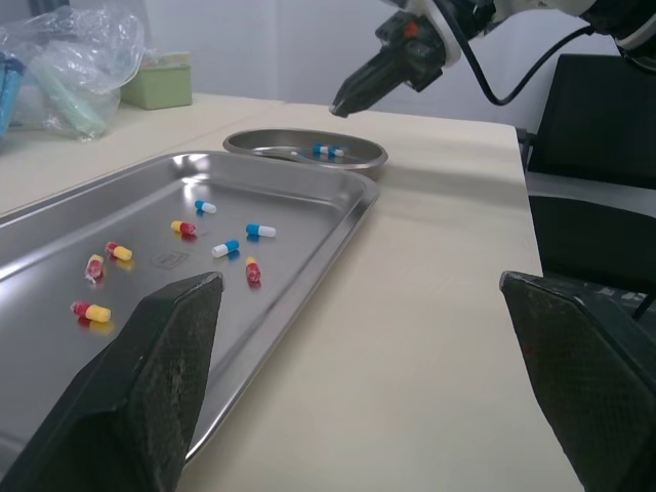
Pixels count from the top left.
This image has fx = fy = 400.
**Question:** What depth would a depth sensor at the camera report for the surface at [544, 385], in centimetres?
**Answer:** 8.3

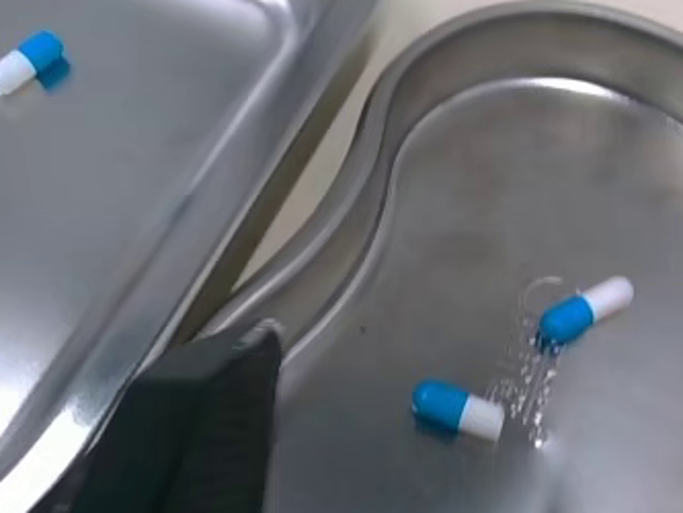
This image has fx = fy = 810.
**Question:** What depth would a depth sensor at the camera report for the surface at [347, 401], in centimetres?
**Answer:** 16.2

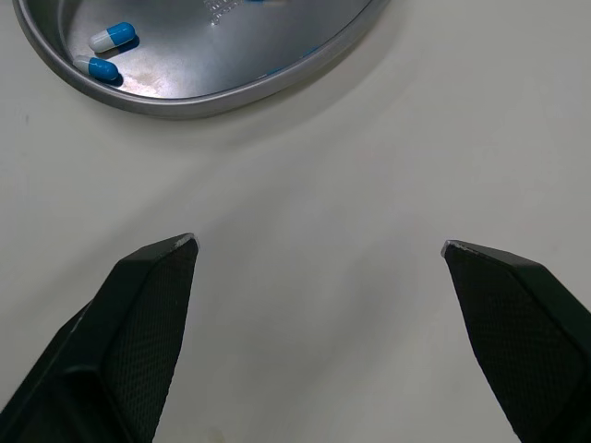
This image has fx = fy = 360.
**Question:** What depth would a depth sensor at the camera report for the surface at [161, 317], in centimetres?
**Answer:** 7.3

